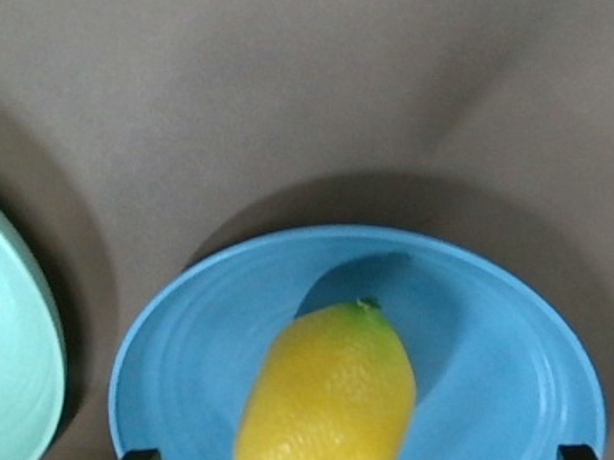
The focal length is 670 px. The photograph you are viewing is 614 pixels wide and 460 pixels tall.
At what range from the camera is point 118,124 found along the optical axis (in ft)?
0.805

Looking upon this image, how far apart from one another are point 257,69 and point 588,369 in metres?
0.154

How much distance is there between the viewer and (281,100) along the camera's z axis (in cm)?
23.0

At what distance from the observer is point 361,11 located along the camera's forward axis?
0.211 m

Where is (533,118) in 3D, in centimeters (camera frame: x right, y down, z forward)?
(7.6, -3.8, 21.7)

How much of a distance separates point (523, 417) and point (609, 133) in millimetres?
122

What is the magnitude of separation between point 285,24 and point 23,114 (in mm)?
101

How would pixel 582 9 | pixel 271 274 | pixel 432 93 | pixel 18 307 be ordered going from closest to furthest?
pixel 582 9, pixel 432 93, pixel 271 274, pixel 18 307

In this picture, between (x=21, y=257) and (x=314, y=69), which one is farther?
(x=21, y=257)

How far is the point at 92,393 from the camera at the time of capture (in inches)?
12.19

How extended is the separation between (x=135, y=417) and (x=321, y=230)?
0.129m

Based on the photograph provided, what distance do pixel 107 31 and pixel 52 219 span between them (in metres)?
0.079

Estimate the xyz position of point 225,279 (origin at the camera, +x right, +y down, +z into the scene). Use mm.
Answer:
(-29, 18, 252)

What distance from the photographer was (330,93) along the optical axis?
0.226 m

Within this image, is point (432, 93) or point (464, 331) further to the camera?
point (464, 331)

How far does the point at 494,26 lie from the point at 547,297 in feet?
0.348

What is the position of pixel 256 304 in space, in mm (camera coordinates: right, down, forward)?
(-19, 28, 261)

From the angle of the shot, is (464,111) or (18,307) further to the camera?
(18,307)

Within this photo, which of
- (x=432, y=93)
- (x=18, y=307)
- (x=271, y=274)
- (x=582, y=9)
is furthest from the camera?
(x=18, y=307)

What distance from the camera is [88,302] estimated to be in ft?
0.936

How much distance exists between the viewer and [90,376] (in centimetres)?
30.5

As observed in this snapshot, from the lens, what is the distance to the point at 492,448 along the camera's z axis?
0.920ft

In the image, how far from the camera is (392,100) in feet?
0.732
